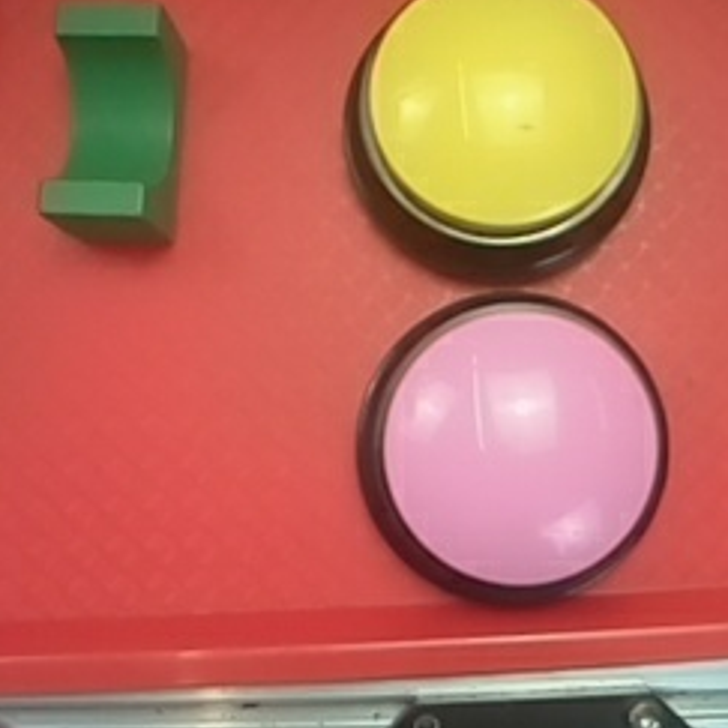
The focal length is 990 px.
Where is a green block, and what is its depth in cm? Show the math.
Position in the image: (118, 190)
Endpoints: (105, 242), (122, 3)
Apparent span = √((122 − 105)² + (242 − 3)²) = 240 px
Real span ≈ 6.9 cm
Distance from the camera = focal length × real span / apparent span = 990 × 6.9 / 240 = 28.5 cm
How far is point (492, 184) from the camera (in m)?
0.265
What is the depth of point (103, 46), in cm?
28.4
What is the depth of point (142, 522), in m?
0.298
